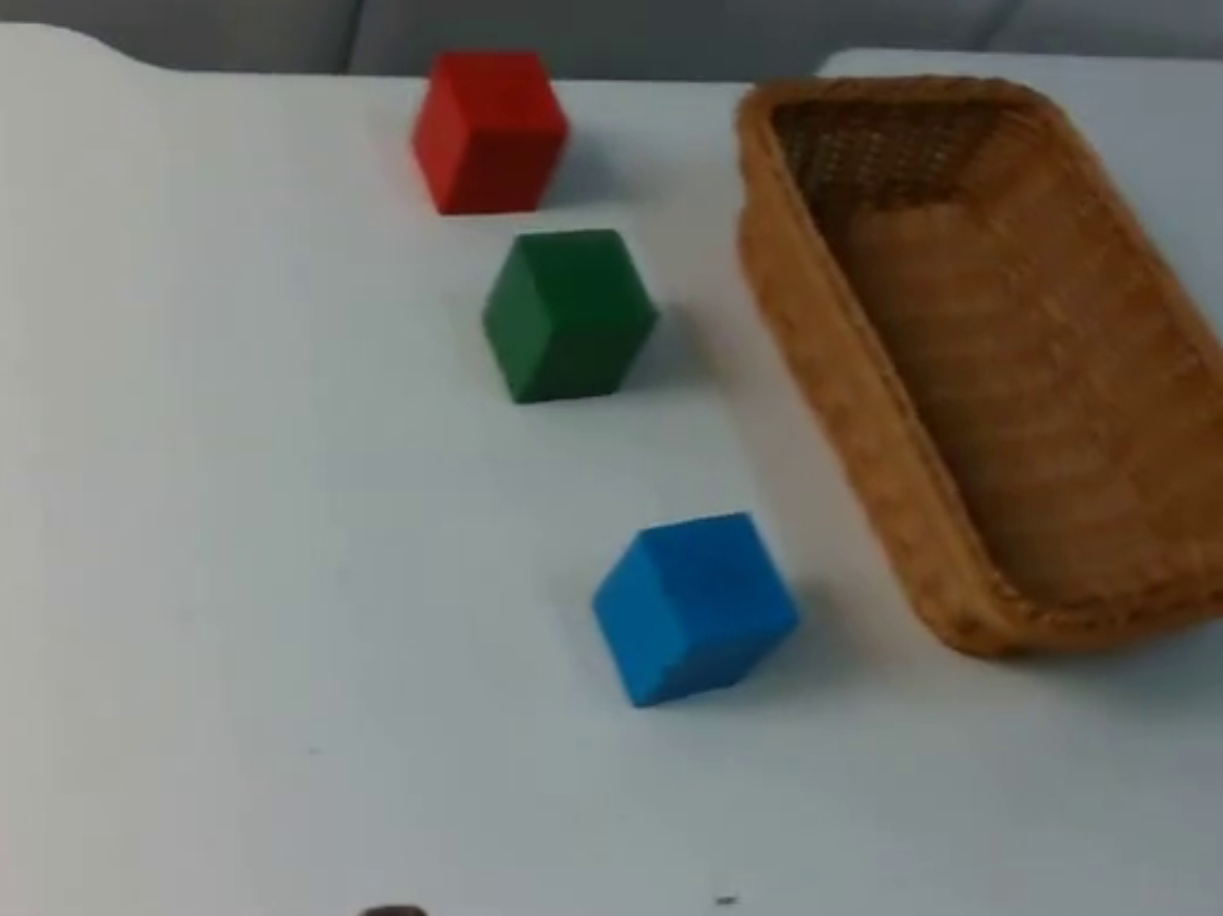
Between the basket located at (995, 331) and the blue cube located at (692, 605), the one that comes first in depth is the blue cube.
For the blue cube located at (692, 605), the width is 0.07m.
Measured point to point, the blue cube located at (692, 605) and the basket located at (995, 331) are 0.30m apart.
